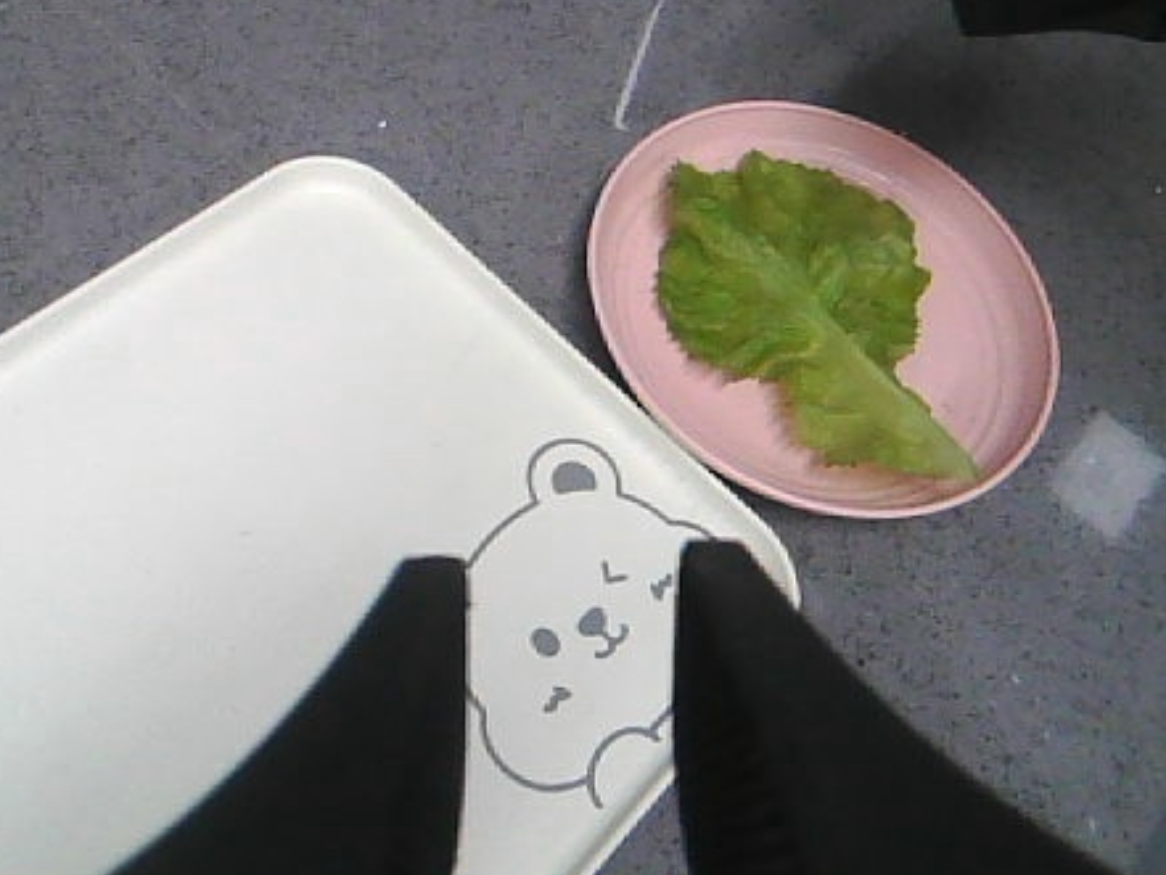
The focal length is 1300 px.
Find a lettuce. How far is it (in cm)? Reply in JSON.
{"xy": [791, 284], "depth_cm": 52.0}
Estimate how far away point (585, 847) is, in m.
0.404
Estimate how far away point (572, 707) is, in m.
0.428
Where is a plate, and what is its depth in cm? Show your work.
Pixel: (984, 360)
Opposite edges: (601, 200), (1043, 421)
Apparent size = √((1043 − 601)² + (421 − 200)²) = 494 px
Actual size ≈ 19.3 cm
Distance = focal length × actual size ÷ apparent size = 1300 × 19.3 ÷ 494 = 50.8 cm
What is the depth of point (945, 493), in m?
0.489
